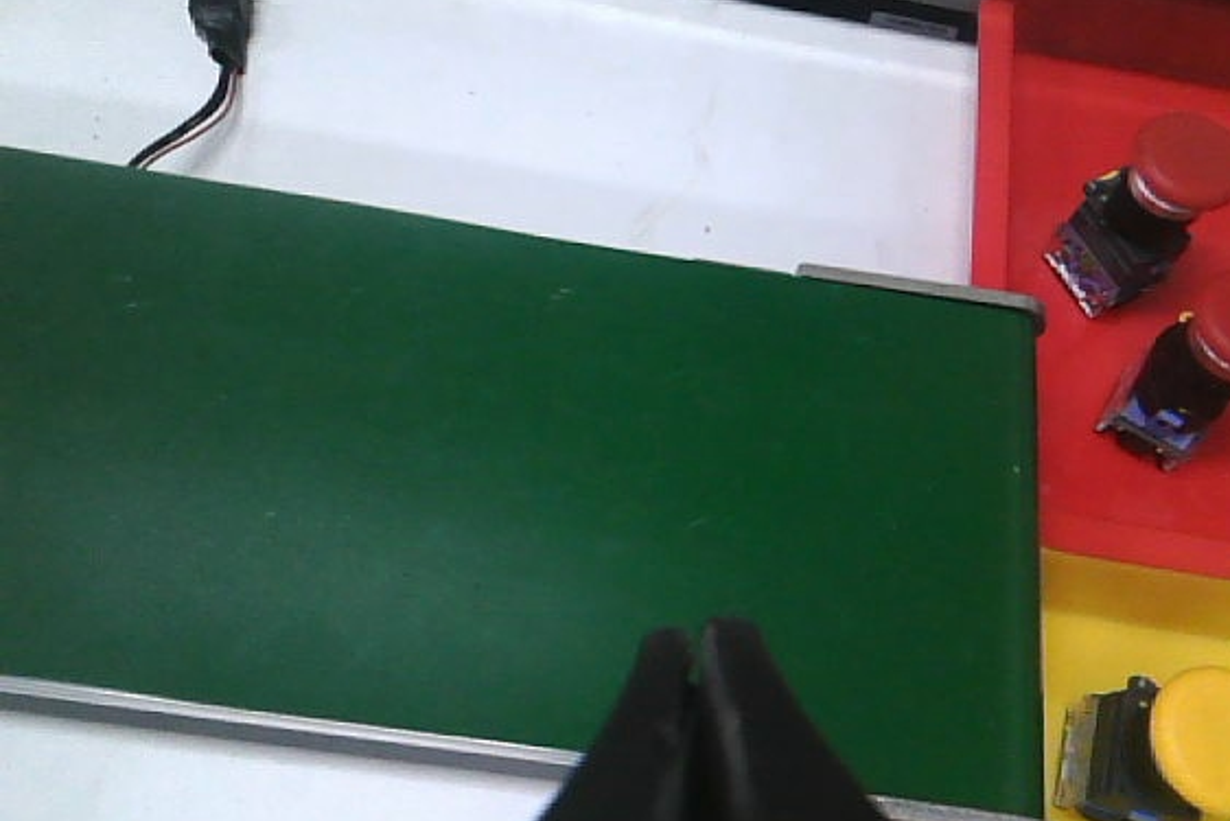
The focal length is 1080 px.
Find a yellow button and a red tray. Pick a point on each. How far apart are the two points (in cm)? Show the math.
Yellow button: pixel (1222, 743), depth: about 27.8 cm
Red tray: pixel (1091, 53), depth: about 46.2 cm
Difference in the image plane: about 24.0 cm
Depth difference = 46.2 - 27.8 = 18.4 cm
Total distance = sqrt(difference in the image plane^2 + depth difference^2) = sqrt(24.0^2 + 18.4^2) = 30.2 cm
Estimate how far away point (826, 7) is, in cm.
47.1
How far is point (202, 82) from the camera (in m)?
0.422
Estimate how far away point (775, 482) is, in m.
0.305
